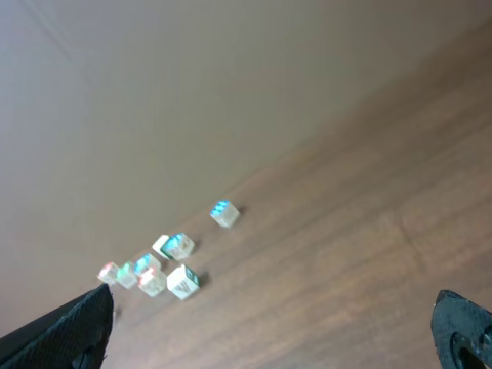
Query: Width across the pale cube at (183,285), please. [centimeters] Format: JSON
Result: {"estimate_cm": 3.5}
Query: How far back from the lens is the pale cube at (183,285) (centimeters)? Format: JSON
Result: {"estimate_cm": 44.6}
